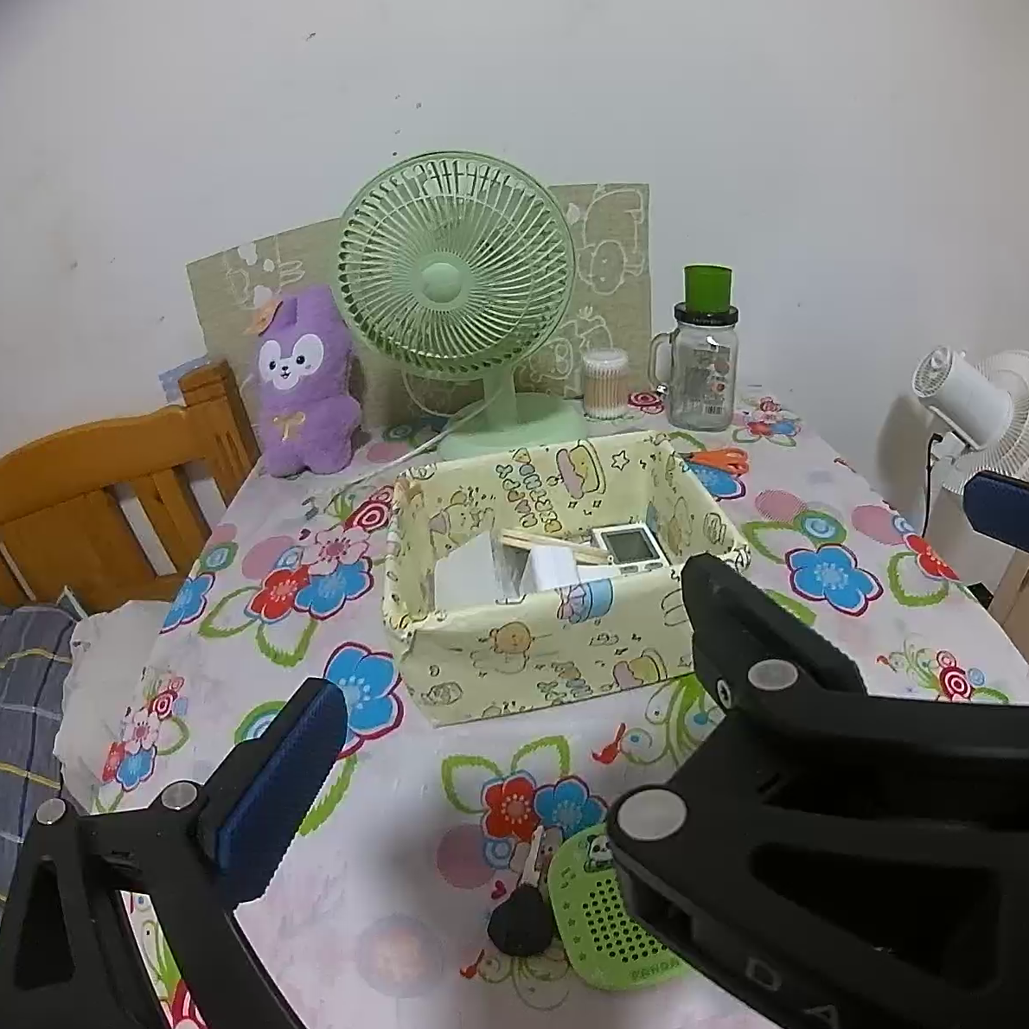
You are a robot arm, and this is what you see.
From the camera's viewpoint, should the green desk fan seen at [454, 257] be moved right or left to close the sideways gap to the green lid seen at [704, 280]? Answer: Right.
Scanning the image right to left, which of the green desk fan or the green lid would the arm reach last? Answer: The green desk fan.
